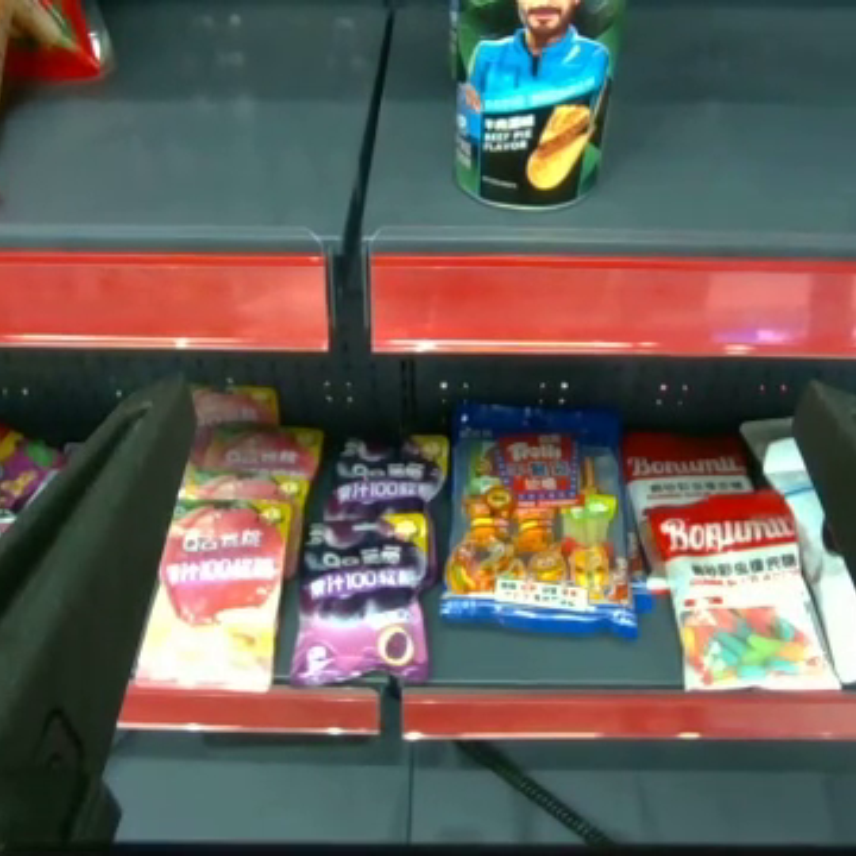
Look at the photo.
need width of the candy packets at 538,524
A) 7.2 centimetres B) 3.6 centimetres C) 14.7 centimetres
C
